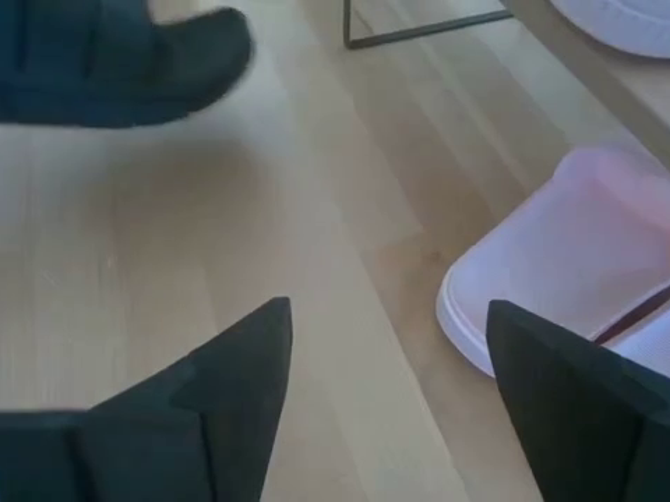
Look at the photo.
Prompt: Between the spot at pixel x=251, y=399 and the spot at pixel x=17, y=331, which is at greater depth?
A. the spot at pixel x=251, y=399
B. the spot at pixel x=17, y=331
Response: B. the spot at pixel x=17, y=331

Prompt: As seen in the photo, which lies farther from the camera: the spot at pixel x=535, y=335 or the spot at pixel x=98, y=304?
A. the spot at pixel x=535, y=335
B. the spot at pixel x=98, y=304
Response: B. the spot at pixel x=98, y=304

Prompt: Please report the distance between the lens and the spot at pixel x=212, y=271.
A. 6 cm
B. 63 cm
C. 29 cm
D. 13 cm
Response: C. 29 cm

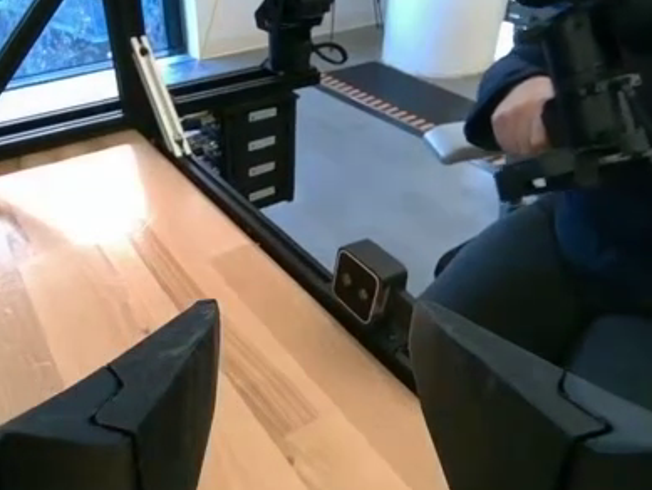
Prompt: Between the spot at pixel x=245, y=447 and the spot at pixel x=431, y=0, which is at greater depth?
A. the spot at pixel x=431, y=0
B. the spot at pixel x=245, y=447
Response: A. the spot at pixel x=431, y=0

Prompt: As seen in the photo, which lies farther from the camera: the spot at pixel x=292, y=61 or the spot at pixel x=168, y=259?
A. the spot at pixel x=292, y=61
B. the spot at pixel x=168, y=259
Response: A. the spot at pixel x=292, y=61

Prompt: Please report the distance between the lens and the spot at pixel x=463, y=7.
A. 317 cm
B. 81 cm
C. 41 cm
D. 160 cm
Response: A. 317 cm

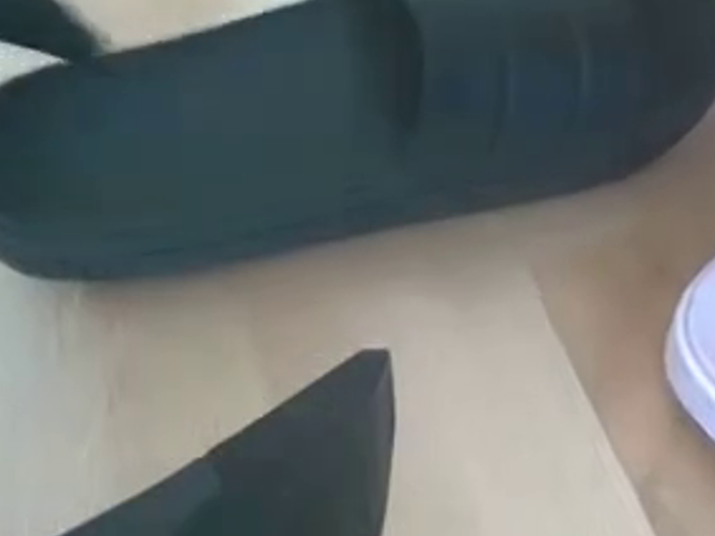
Prompt: Please report the distance between the lens and the spot at pixel x=180, y=441.
A. 41 cm
B. 27 cm
Response: B. 27 cm

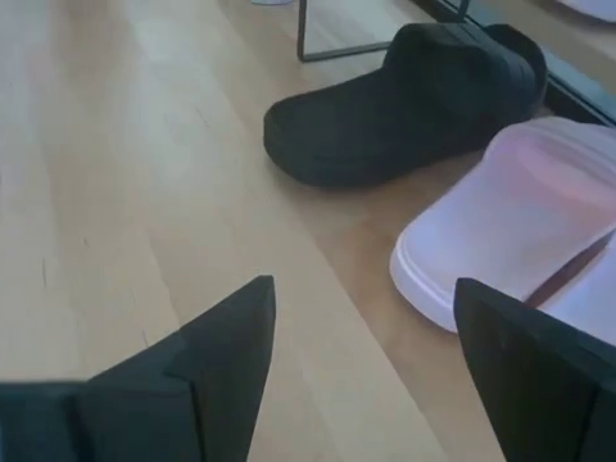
Prompt: Please report the distance between the lens and the spot at pixel x=243, y=331.
A. 4 cm
B. 8 cm
Response: B. 8 cm

